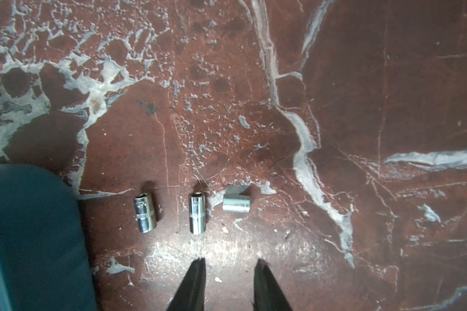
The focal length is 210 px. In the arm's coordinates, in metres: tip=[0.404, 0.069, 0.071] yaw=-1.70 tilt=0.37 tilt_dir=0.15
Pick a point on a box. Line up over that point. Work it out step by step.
Box: pixel (19, 226)
Going straight down, the gripper lands at: (237, 217)
Gap right in the image ≈ -0.120 m
Gap up in the image ≈ 0.009 m, after correcting for the viewing angle (in raw pixels, the point is below the landing spot)
Image right, in the arm's axes = (cos(yaw), sin(yaw)) = (cos(-1.70), sin(-1.70)) = (-0.129, -0.992)
Image up, in the arm's axes = (-sin(yaw), cos(yaw)) = (0.992, -0.129)
Move = gap right * image right + gap up * image up = -0.120 * (-0.129, -0.992) + 0.009 * (0.992, -0.129) = (0.024, 0.118) m
Goal = tip + move = (0.404, 0.069) + (0.024, 0.118) = (0.428, 0.187) m
Distance to move = sqrt(0.024^2 + 0.118^2) = 0.120 m
Lined up before moving (within 0.02 m)? 0.120 >= 0.02, so no
